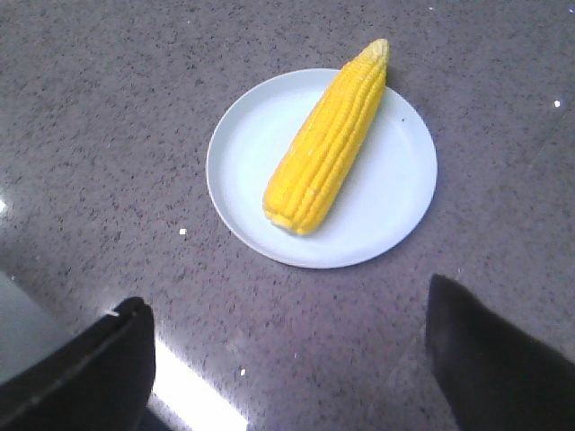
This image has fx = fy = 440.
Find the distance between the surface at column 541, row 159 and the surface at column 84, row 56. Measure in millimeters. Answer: Looks like 430 mm.
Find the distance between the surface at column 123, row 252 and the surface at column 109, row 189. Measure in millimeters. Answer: Looks like 60 mm.
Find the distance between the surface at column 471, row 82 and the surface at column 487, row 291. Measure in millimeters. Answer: Looks like 193 mm.
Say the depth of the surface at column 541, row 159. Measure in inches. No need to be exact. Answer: Somewhere near 15 in.
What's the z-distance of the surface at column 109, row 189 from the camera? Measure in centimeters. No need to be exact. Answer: Around 38 cm.
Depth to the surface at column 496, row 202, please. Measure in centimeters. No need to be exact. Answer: The camera is 36 cm from the surface at column 496, row 202.
